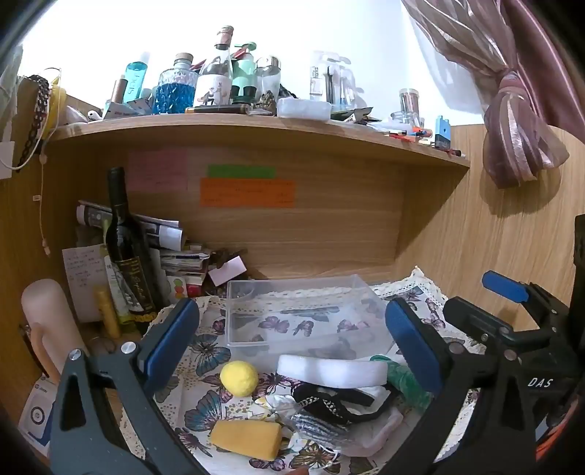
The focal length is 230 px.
the point at [376, 63] observed depth (inches):
18.2
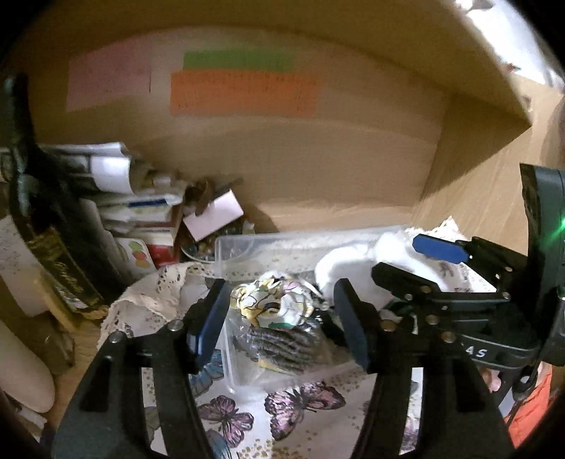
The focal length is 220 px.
the point at [251, 308] observed depth (inches):
6.0
